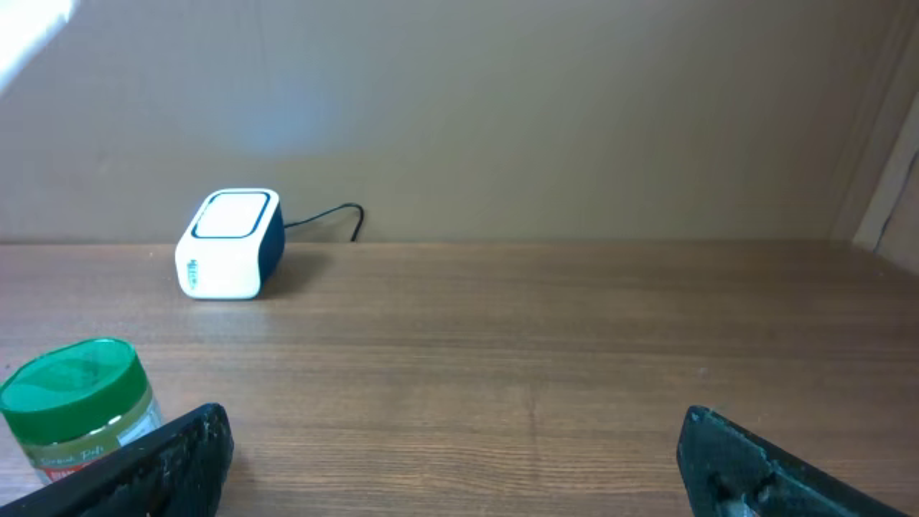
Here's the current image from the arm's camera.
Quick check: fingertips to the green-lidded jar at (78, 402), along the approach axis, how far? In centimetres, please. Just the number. 12.0
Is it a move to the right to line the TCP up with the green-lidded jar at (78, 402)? no
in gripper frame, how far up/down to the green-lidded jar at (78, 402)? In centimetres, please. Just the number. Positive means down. 10.3
